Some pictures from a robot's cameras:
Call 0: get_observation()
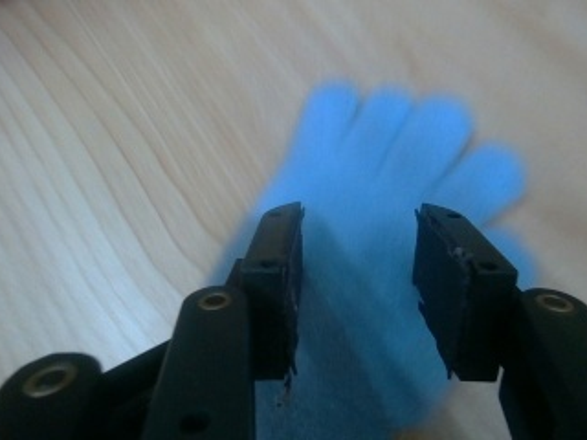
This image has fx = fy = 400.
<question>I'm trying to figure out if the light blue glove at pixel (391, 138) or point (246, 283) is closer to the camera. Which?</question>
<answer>point (246, 283)</answer>
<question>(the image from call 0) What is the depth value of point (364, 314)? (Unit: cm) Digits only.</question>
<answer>11.4</answer>
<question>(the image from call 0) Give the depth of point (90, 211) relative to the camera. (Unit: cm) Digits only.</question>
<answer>13.3</answer>
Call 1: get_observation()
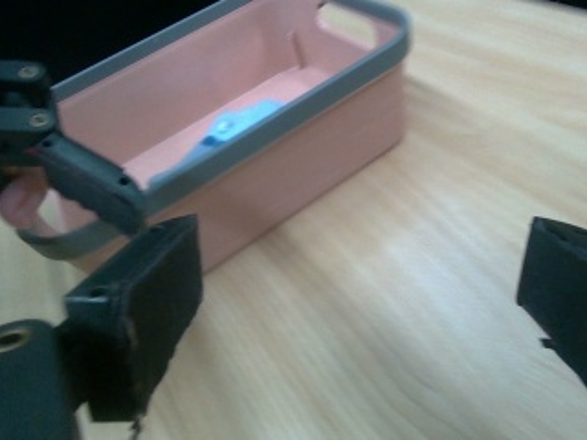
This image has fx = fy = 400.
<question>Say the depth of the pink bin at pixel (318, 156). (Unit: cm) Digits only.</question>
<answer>26.5</answer>
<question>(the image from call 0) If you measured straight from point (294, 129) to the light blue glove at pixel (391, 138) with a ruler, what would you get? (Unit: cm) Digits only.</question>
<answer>3.3</answer>
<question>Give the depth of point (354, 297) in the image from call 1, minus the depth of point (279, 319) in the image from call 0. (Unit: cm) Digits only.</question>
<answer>16.3</answer>
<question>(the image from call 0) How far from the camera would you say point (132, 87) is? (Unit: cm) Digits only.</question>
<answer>15.1</answer>
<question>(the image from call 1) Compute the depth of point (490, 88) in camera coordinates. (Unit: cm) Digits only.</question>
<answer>32.1</answer>
